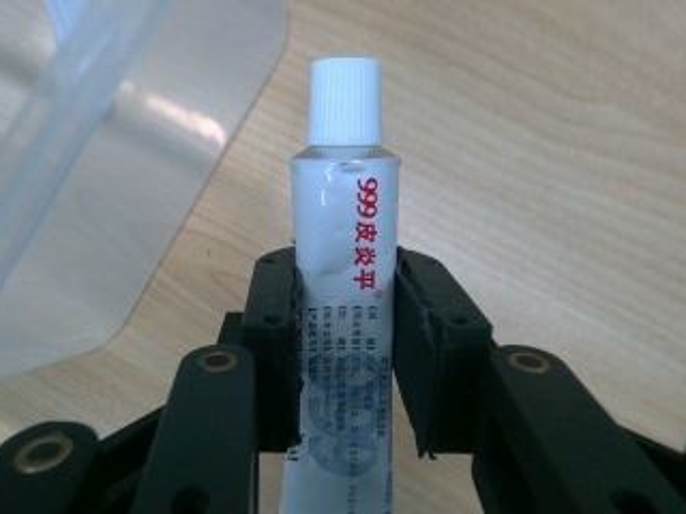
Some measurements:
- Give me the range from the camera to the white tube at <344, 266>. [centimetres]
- about 9.1 centimetres
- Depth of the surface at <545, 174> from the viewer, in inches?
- about 7.3 inches
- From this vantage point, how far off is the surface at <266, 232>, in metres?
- about 0.182 metres
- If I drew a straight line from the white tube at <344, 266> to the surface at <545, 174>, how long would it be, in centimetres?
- about 12.8 centimetres
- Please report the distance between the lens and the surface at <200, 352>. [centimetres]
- about 7.2 centimetres
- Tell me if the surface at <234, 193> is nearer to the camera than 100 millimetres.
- no
